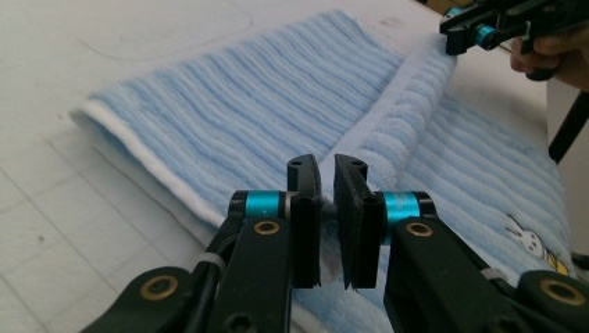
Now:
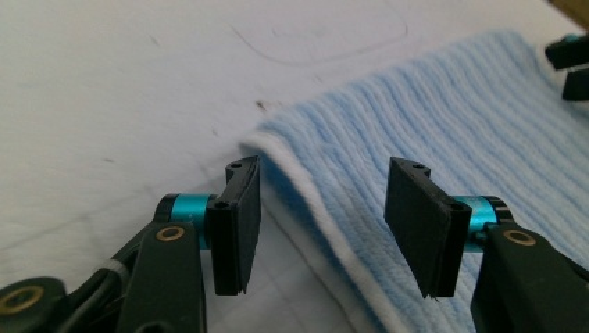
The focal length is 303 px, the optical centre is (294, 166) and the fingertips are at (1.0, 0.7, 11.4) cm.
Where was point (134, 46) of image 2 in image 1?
out of view
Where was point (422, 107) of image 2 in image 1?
[249, 72]
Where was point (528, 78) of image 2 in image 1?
[355, 42]
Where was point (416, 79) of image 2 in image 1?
[242, 53]
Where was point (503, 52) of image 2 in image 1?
[331, 26]
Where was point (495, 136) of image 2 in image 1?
[317, 85]
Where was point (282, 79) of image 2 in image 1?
[127, 72]
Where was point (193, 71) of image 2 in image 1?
[38, 75]
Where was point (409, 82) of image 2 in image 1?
[235, 56]
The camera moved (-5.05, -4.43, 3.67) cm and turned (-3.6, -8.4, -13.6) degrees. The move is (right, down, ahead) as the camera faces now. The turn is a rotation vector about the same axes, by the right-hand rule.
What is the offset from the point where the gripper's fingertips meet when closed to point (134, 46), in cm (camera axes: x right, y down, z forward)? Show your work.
Same point in image 1: out of view, so can't triangulate
Depth by eye ~ 13.3 cm
Right of the camera = (x - centre x) * depth / focal length = (134 - 294) * 13.3 / 303 = -7.0 cm
Down from the camera = (y - centre y) * depth / focal length = (46 - 166) * 13.3 / 303 = -5.3 cm
Offset = (right, down, depth) - fingertips = (-7.0, -5.3, 13.3) - (1.0, 0.7, 11.4) = (-8.0, -6.0, 1.9) cm
Is that point where the fingertips would close? no
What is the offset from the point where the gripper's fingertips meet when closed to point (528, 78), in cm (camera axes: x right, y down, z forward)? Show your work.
Same point in image 1: (355, 42)
Lens distortion: small
With the camera's turn undone = (355, 42) rotated by (3.6, 8.4, 13.6) degrees = (438, 37)
Parallax in x = 438 - 528 = -90 px
Pixels from centre = 438 - 294 = 144 px
Depth = (focal length * move right - pixels from centre * move ahead) / parallax = (303 * (-5.05) - 144 * 3.67) / (-90) = (-1530.15 - 528.48) / (-90) = -2058.63 / (-90) = 22.9 cm
Right of the camera ~ 17.9 cm
Down from the camera ~ -6.8 cm
Offset = (right, down, depth) - fingertips = (17.9, -6.8, 22.9) - (1.0, 0.7, 11.4) = (16.9, -7.5, 11.5) cm
Is that point where the fingertips would close? no
